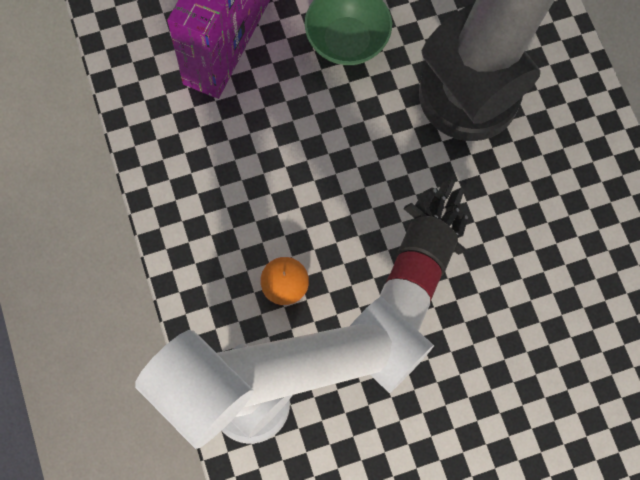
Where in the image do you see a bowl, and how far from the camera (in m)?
(348, 29), 1.398 m

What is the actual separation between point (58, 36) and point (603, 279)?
4.743ft

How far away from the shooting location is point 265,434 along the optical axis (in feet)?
3.94

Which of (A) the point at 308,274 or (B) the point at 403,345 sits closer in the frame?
(B) the point at 403,345

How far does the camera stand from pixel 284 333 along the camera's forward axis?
50.06 inches

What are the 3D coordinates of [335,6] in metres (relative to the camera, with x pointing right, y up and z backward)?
(0.021, 0.320, -1.395)

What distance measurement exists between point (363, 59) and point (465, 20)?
0.518 ft

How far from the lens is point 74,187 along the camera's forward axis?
2.16 m

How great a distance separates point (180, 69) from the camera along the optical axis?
1329 mm

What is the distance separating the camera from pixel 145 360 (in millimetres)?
2053

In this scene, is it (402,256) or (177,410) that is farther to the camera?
(402,256)

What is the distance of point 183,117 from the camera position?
135.8 cm

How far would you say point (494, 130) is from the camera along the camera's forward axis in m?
1.33

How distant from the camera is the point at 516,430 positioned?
1.24 m

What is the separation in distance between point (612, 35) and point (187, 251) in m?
1.38

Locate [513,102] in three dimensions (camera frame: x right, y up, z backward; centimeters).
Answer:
(25.0, 17.7, -131.2)

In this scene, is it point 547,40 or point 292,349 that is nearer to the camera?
point 292,349

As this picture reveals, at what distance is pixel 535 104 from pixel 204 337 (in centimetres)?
54.1
